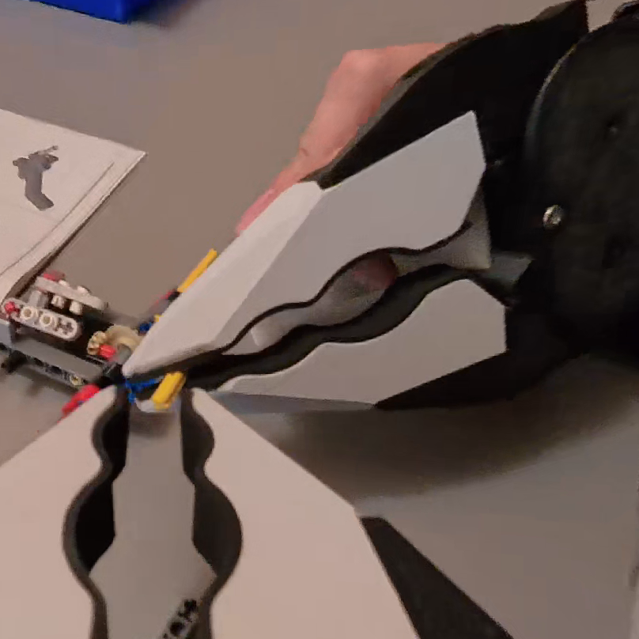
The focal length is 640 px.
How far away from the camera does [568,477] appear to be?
0.248 m

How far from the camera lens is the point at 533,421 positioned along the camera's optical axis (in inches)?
10.40

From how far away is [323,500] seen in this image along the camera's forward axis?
0.327 ft

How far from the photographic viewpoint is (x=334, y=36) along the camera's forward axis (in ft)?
1.477

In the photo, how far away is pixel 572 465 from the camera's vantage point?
25.2 cm

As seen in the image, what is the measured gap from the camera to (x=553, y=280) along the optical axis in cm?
19.5

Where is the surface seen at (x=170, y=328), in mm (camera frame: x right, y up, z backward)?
(-38, -3, -160)

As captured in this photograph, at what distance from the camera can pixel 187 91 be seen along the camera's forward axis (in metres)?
0.388

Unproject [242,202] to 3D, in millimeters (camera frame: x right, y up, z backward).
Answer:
(-41, 52, -328)

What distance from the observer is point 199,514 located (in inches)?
4.02

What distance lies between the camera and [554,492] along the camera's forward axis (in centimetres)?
24.2
